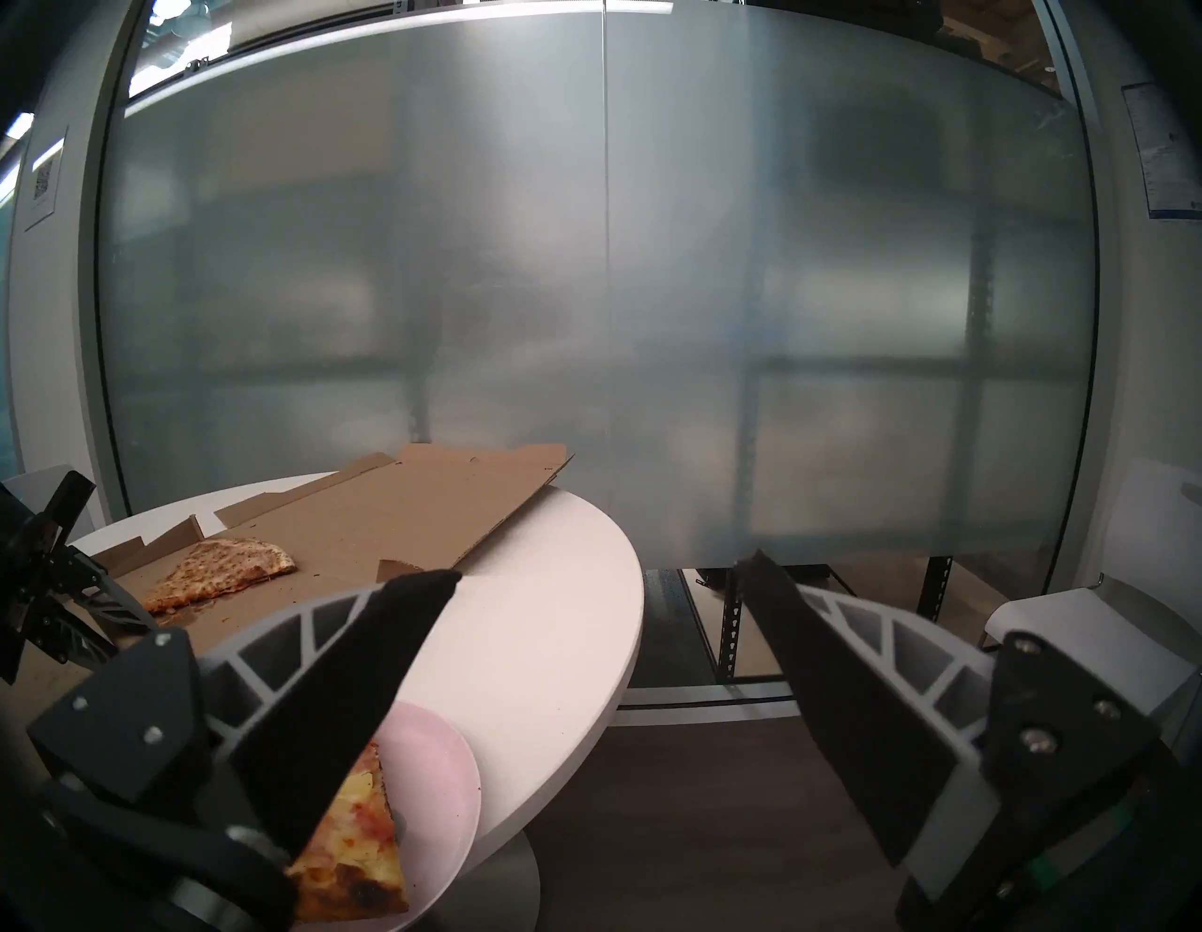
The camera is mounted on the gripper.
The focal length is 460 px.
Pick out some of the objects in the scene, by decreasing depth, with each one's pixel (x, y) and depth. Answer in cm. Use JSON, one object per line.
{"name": "cardboard pizza box", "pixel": [380, 517], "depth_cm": 67.9}
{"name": "pizza slice", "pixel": [213, 568], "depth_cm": 48.2}
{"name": "pink plate", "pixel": [431, 773], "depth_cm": 25.7}

